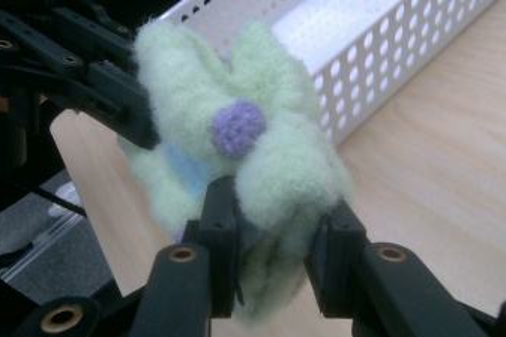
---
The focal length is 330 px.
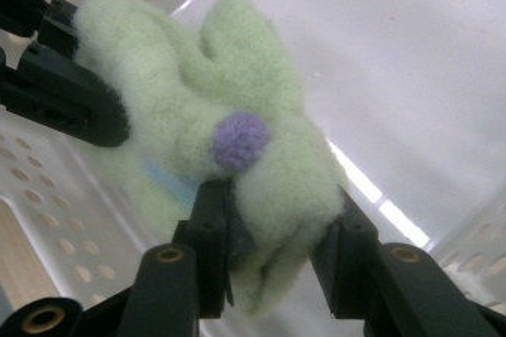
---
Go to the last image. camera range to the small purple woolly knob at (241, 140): 8.5 centimeters
